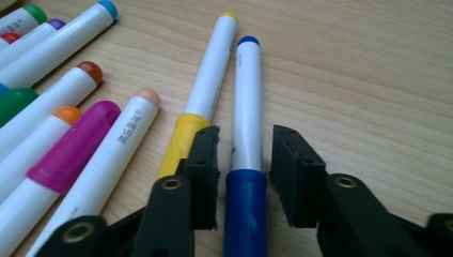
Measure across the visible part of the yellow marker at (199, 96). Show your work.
Real size ~ 1.2 cm
Opposite edges: (191, 93), (214, 102)
Size in the image = sqrt((214 - 191)**2 + (102 - 93)**2) = 25 px
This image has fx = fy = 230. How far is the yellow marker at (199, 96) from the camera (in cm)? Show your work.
Distance from the camera = focal length * real size / size in the image = 230 * 1.2 / 25 = 11.0 cm
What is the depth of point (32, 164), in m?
0.103
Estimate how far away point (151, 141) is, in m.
0.121
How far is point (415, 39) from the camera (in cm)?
16.0
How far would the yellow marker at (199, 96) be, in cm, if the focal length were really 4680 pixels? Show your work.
Distance from the camera = focal length * real size / size in the image = 4680 * 1.2 / 25 = 224.6 cm
